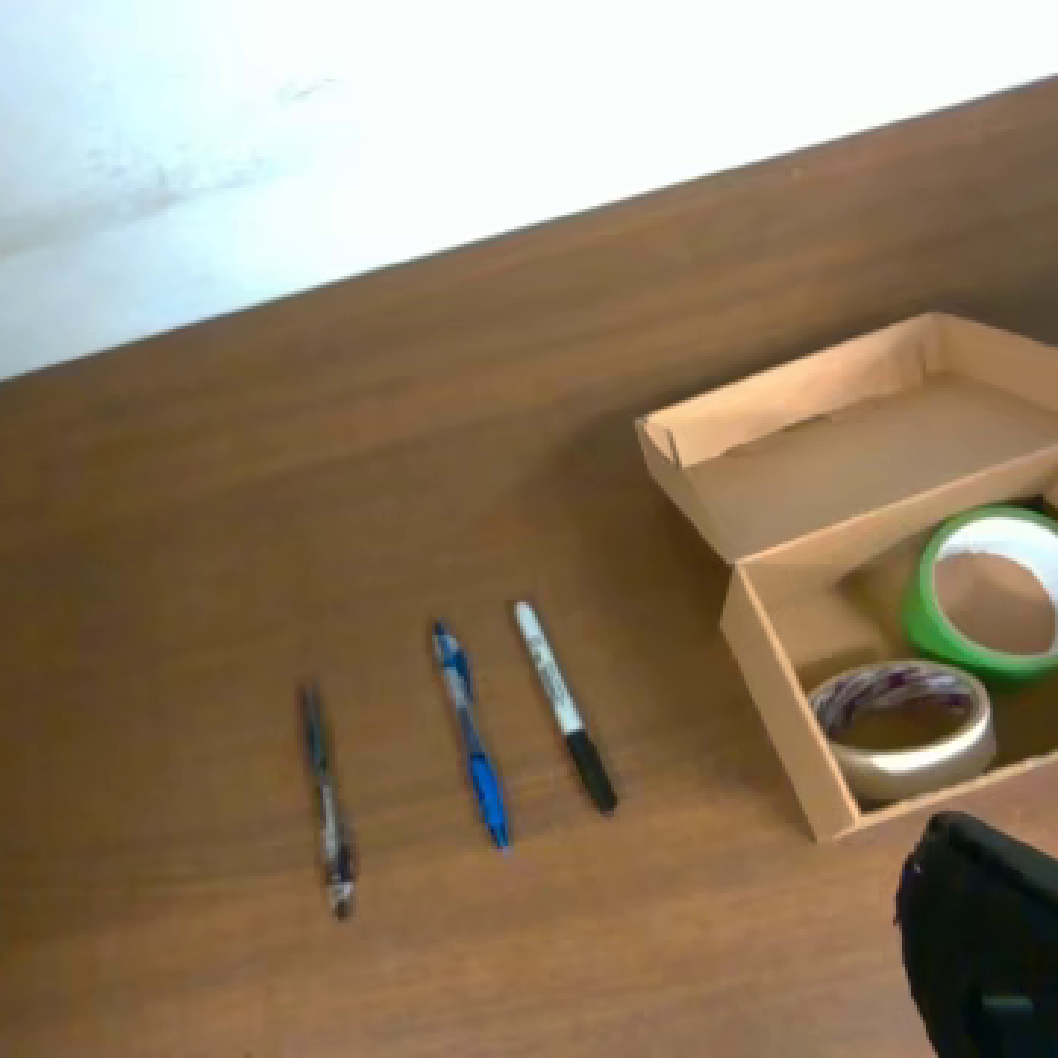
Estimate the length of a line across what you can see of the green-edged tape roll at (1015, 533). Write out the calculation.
Real size ≈ 9.3 cm
Opposite edges: (979, 673), (1042, 515)
Apparent size = sqrt((1042 - 979)^2 + (673 - 515)^2) = 170 px
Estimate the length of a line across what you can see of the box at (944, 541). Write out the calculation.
Real size ≈ 26.1 cm
Opposite edges: (855, 342), (1044, 763)
Apparent size = sqrt((1044 - 855)^2 + (763 - 342)^2) = 461 px
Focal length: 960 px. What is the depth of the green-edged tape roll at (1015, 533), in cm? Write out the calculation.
Distance from the camera = focal length * real size / apparent size = 960 * 9.3 / 170 = 52.5 cm
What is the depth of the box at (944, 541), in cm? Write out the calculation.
Distance from the camera = focal length * real size / apparent size = 960 * 26.1 / 461 = 54.4 cm
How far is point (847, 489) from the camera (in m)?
0.507
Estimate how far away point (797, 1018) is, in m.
0.483
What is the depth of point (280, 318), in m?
0.728
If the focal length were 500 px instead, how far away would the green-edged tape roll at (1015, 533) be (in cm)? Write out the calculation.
Distance from the camera = focal length * real size / apparent size = 500 * 9.3 / 170 = 27.4 cm
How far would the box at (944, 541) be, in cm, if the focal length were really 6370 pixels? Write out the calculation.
Distance from the camera = focal length * real size / apparent size = 6370 * 26.1 / 461 = 360.6 cm
